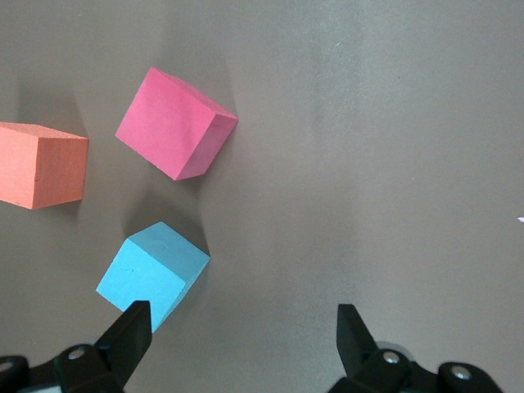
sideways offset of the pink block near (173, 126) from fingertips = Left 5.6 cm.
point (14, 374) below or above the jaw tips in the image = Below.
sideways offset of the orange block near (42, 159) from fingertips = Left 17.5 cm.
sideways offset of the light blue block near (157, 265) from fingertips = Left 7.6 cm.
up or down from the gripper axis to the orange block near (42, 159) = Up.
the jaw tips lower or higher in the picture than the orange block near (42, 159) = Lower.
